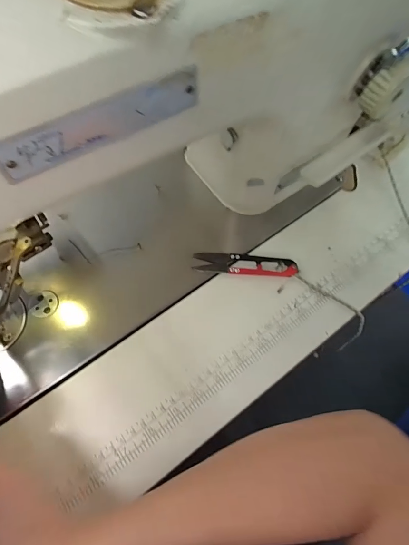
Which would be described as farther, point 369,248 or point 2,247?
point 369,248

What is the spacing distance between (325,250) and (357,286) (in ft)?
0.164

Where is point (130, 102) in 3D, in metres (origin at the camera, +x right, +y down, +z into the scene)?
(-0.036, -0.083, 0.158)

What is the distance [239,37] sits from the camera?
0.168 meters

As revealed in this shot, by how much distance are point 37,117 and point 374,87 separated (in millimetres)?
240

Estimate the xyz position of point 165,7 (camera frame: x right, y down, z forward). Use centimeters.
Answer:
(-1.7, -11.5, 14.1)

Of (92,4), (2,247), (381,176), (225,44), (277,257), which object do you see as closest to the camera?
(92,4)

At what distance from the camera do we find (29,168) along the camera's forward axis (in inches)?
5.98

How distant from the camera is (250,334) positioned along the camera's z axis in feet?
1.039

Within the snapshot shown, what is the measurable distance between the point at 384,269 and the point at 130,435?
308 mm

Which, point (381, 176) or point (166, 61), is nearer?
point (166, 61)

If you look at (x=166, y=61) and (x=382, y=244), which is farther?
(x=382, y=244)

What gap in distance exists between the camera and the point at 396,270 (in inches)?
14.10

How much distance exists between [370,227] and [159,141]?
0.929ft

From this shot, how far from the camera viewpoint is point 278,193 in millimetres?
366

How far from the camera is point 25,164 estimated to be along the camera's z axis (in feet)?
0.492

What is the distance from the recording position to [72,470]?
26.7 centimetres

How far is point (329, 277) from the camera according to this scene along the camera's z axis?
1.121 ft

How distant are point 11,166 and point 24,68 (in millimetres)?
40

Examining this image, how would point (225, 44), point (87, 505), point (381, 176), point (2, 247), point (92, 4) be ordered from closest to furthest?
point (92, 4), point (225, 44), point (2, 247), point (87, 505), point (381, 176)

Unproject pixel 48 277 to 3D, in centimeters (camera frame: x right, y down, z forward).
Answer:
(-15.8, 0.5, 32.8)

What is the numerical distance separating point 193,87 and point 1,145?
9.8 centimetres

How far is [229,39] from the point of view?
16.5cm
